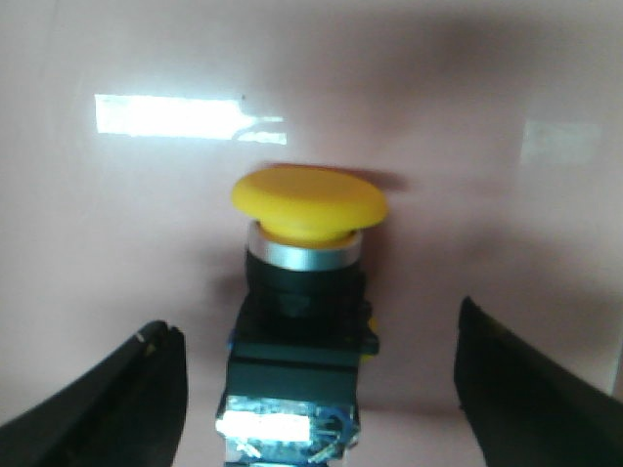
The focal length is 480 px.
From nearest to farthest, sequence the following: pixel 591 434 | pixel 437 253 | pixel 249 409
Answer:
pixel 591 434, pixel 249 409, pixel 437 253

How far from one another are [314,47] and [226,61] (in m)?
0.024

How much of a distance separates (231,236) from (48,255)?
5.5 cm

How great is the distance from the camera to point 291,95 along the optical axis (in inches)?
5.27

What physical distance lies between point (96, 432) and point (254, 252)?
0.173ft

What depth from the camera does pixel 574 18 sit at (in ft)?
0.425

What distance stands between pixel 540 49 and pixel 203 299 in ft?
0.395

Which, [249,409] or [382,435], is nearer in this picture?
[249,409]

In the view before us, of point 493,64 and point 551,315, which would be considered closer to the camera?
point 493,64

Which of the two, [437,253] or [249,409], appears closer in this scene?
[249,409]

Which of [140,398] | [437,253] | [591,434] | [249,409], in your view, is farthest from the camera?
[437,253]

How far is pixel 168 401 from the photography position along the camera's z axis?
106mm

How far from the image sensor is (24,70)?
13.1 centimetres

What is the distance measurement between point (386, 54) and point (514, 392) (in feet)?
0.296

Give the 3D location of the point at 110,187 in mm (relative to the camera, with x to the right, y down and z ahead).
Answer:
(-59, -14, 140)

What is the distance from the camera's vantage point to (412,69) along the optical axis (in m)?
0.132

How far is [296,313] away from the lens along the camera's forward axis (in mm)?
118

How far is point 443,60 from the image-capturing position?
132 mm

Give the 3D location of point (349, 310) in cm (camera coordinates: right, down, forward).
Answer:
(1.0, 2.0, 12.6)

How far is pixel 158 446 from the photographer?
101mm

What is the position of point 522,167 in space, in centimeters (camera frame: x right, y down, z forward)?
(6.1, -1.9, 14.0)

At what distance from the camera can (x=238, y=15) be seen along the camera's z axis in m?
0.128

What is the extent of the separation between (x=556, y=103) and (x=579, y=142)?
1.4cm
